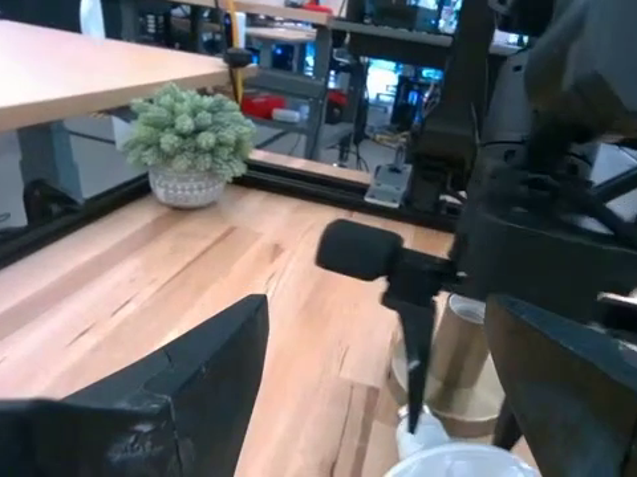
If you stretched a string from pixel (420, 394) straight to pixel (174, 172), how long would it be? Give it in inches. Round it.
16
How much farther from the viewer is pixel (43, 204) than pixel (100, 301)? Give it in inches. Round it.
5
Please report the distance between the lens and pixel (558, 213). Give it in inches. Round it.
7
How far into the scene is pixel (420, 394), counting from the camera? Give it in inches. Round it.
9
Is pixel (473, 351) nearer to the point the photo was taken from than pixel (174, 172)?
yes
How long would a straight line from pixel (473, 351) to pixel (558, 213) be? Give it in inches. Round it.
6
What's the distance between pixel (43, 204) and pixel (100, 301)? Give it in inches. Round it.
8
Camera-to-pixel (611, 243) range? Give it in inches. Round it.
6
